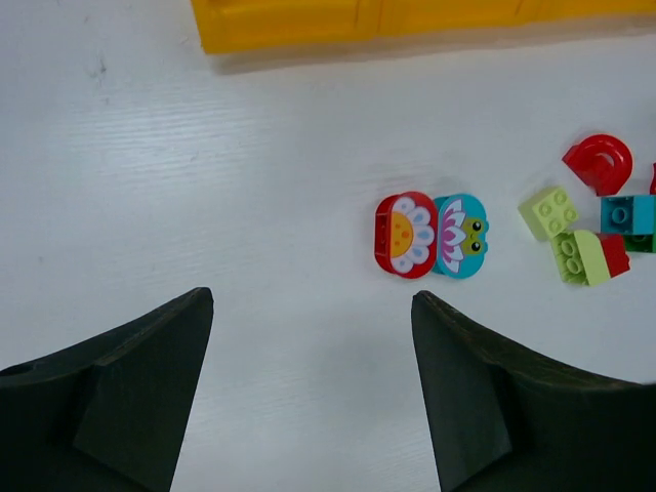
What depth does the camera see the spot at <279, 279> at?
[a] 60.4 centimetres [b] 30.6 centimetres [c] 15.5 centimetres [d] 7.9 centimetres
b

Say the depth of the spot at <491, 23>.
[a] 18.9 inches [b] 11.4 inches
b

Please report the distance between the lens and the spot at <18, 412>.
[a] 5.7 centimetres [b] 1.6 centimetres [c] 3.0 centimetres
a

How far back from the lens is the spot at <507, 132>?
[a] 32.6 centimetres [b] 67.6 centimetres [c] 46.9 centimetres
a

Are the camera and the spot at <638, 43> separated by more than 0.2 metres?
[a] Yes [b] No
a

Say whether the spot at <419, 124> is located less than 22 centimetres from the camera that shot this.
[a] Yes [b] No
b

